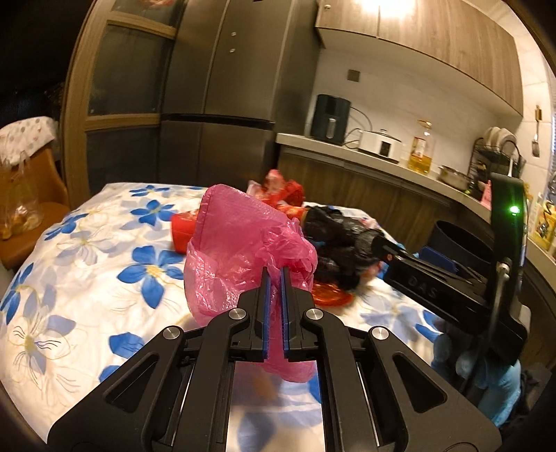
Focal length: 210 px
Question: distance camera the point at column 123, row 254
Answer: 22.3 centimeters

Question: The point at column 168, row 173 is further than the point at column 353, row 245 by how much?
Answer: 90.7 centimeters

Question: what is distance between the point at column 300, row 169 and the point at column 453, row 193
Answer: 78.3 centimeters

Question: Any idea how far the point at column 123, row 254 is from the point at column 456, row 257?
Answer: 58.6 centimeters

Question: I'm wondering how far the point at column 168, row 173 is from the point at column 325, row 140.
Answer: 94.4 centimeters

Question: I'm trying to tell which is farther from the camera, the point at column 453, row 193 or the point at column 325, row 140.
Answer: The point at column 325, row 140

Question: Camera distance of the point at column 456, row 257?
Answer: 31.8 centimeters

Question: Distance of the point at column 300, row 169 from the lens?
Answer: 99.6 centimeters

